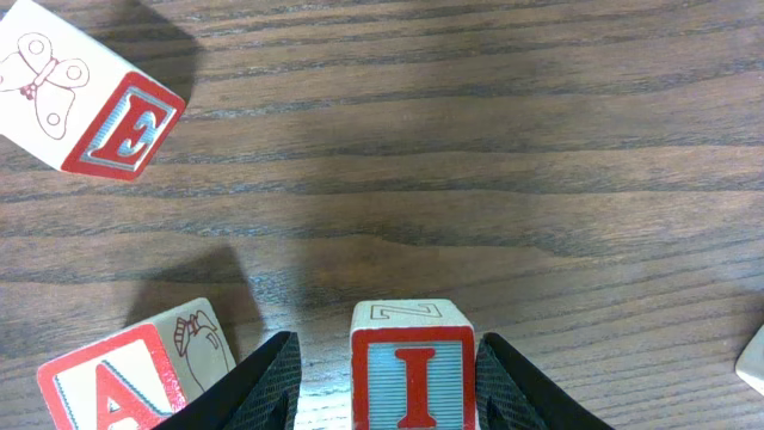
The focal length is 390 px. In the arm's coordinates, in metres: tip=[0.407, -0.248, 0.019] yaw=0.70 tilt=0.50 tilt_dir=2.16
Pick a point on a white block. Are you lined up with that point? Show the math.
White block: pixel (128, 380)
Going straight down, the gripper lands at: (381, 352)
Error right in the picture ~ -0.059 m
Error up in the picture ~ -0.005 m
Picture right, in the arm's axes = (cos(yaw), sin(yaw)) = (cos(0.70), sin(0.70)) = (0.765, 0.644)
Picture up, in the arm's axes = (-sin(yaw), cos(yaw)) = (-0.644, 0.765)
Move = error right * picture right + error up * picture up = -0.059 * (0.765, 0.644) + (-0.005) * (-0.644, 0.765) = (-0.042, -0.042) m
New position = tip + move = (0.407, -0.248) + (-0.042, -0.042) = (0.365, -0.290) m
Length of the move = sqrt((-0.042)**2 + (-0.042)**2) = 0.059 m
Lined up (within 0.02 m)? 0.059 >= 0.02, so no
